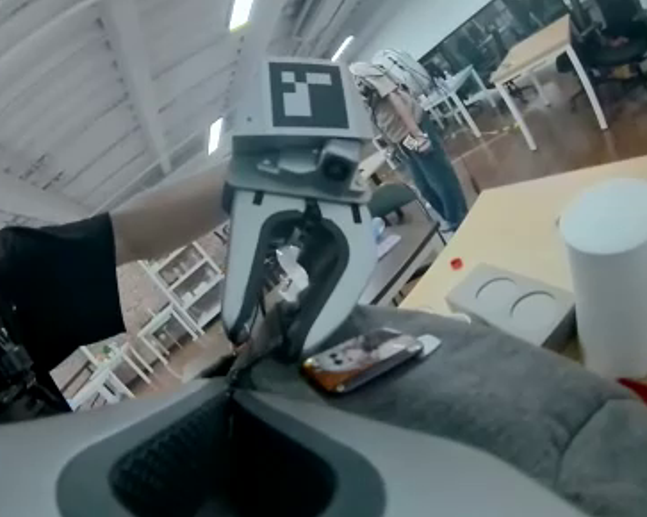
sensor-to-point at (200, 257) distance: 367 centimeters.
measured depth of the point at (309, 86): 15 centimeters.
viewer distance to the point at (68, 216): 208 centimeters.
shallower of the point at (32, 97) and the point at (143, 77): The point at (32, 97).
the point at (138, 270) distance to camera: 323 centimeters.
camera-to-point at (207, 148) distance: 374 centimeters.
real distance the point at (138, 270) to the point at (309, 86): 405 centimeters.
